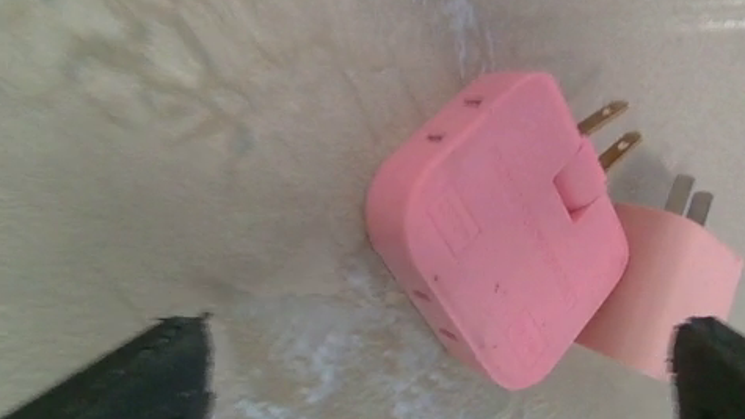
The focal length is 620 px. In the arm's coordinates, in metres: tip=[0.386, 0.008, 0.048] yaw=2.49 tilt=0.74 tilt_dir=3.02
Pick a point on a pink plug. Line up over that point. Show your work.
Pink plug: at (497, 225)
Where the gripper would land: (318, 282)
Gap right in the picture ≈ 0.035 m
Gap up in the picture ≈ 0.010 m
Picture right, in the arm's axes = (cos(yaw), sin(yaw)) = (cos(2.49), sin(2.49)) = (-0.795, 0.606)
Picture up, in the arm's axes = (-sin(yaw), cos(yaw)) = (-0.606, -0.795)
Move = gap right * picture right + gap up * picture up = 0.035 * (-0.795, 0.606) + 0.010 * (-0.606, -0.795) = (-0.034, 0.013) m
Goal = tip + move = (0.386, 0.008) + (-0.034, 0.013) = (0.352, 0.021) m
Length of the move = sqrt((-0.034)^2 + 0.013^2) = 0.036 m
Lined up before moving (within 0.02 m)? 0.036 >= 0.02, so no
